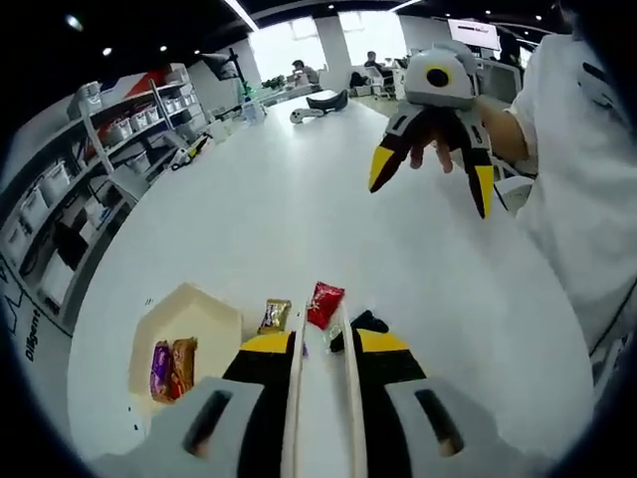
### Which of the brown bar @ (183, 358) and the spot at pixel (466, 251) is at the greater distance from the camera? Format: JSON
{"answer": "spot at pixel (466, 251)"}

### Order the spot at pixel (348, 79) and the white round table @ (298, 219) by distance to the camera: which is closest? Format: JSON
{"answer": "white round table @ (298, 219)"}

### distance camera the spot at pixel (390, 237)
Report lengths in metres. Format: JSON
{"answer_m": 0.240}

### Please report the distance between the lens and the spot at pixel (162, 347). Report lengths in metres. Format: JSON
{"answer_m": 0.174}

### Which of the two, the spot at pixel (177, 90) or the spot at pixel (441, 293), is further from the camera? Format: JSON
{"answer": "spot at pixel (177, 90)"}

